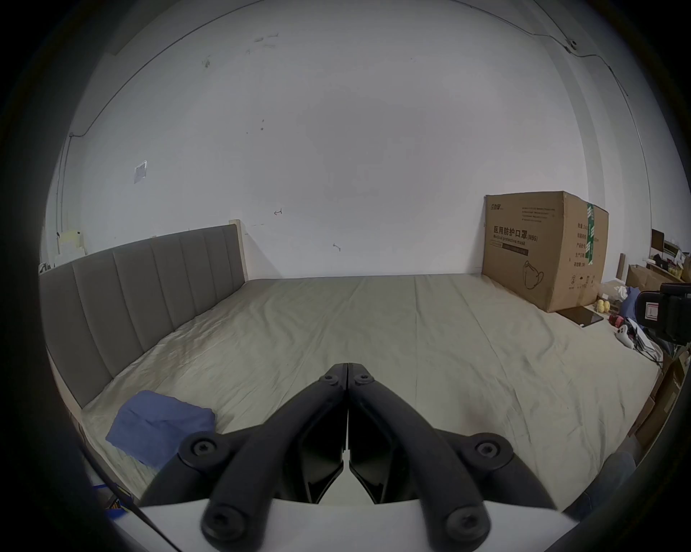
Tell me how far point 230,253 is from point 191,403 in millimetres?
867

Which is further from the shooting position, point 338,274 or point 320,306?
point 338,274

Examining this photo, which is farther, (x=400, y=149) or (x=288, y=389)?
(x=400, y=149)

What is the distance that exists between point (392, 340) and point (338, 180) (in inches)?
34.46

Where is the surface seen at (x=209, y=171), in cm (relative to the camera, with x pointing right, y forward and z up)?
(-88.7, 101.8, 68.4)

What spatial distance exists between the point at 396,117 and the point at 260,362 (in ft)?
4.272

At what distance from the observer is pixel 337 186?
1046 mm

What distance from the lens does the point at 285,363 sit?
1.500 ft

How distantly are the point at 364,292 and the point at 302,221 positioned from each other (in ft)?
1.791

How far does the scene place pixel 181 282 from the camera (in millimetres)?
634

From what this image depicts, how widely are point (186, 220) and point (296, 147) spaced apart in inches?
35.81

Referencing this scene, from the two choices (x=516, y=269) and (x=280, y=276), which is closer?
(x=516, y=269)

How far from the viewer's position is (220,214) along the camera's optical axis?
3.618 feet

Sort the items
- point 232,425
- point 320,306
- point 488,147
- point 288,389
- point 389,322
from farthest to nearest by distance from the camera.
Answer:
1. point 488,147
2. point 320,306
3. point 389,322
4. point 288,389
5. point 232,425

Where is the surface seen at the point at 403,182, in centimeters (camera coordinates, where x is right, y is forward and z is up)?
(31.8, 101.9, 51.8)

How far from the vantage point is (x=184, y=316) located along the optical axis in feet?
2.078

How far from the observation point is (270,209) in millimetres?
1094

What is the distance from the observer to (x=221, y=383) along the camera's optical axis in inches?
14.53

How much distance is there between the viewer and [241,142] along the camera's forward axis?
97.0 centimetres

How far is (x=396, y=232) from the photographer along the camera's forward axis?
1.101 metres

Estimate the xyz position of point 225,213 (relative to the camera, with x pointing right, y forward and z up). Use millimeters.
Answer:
(-761, 1101, 400)

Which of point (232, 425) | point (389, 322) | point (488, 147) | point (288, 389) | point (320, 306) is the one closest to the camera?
point (232, 425)

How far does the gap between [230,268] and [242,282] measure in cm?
15.4
